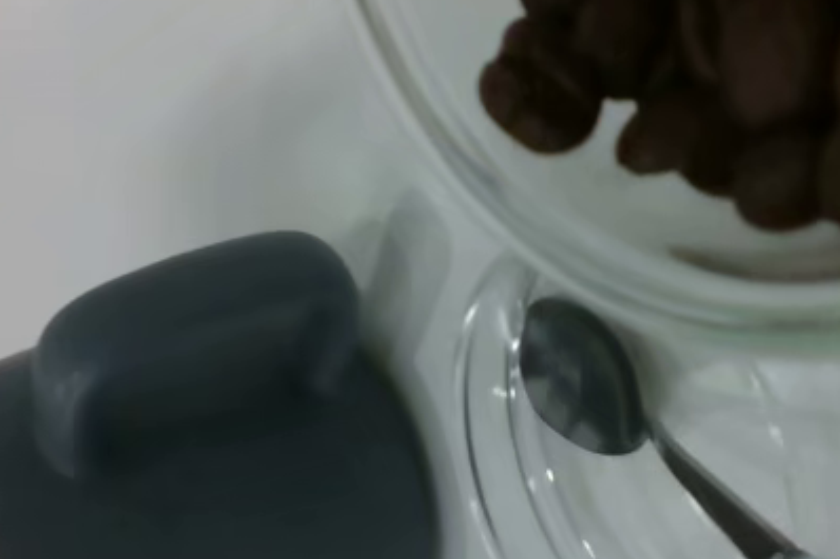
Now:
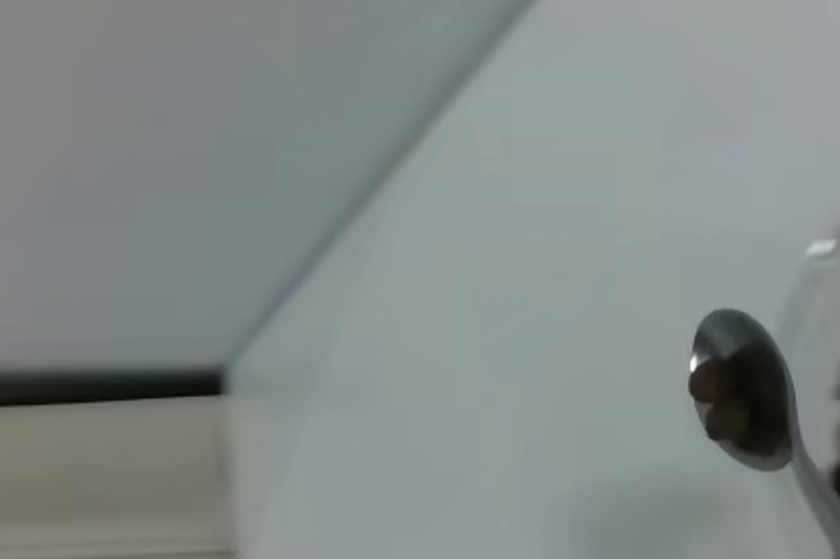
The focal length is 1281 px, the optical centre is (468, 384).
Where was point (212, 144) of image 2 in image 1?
out of view
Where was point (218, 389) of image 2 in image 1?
out of view
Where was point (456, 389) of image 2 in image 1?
out of view
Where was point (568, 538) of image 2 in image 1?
[166, 198]
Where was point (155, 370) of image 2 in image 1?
out of view
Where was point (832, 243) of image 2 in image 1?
out of view
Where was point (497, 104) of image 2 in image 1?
out of view
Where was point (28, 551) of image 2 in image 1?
out of view
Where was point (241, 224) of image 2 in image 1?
out of view
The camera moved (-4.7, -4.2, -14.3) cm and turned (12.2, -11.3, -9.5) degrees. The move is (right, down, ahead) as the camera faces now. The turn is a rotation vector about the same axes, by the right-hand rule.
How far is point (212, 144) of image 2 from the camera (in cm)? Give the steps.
In image 1: out of view, so can't triangulate
Depth ~ 62.0 cm
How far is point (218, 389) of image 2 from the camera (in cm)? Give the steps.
In image 1: out of view, so can't triangulate
Depth ~ 101.3 cm
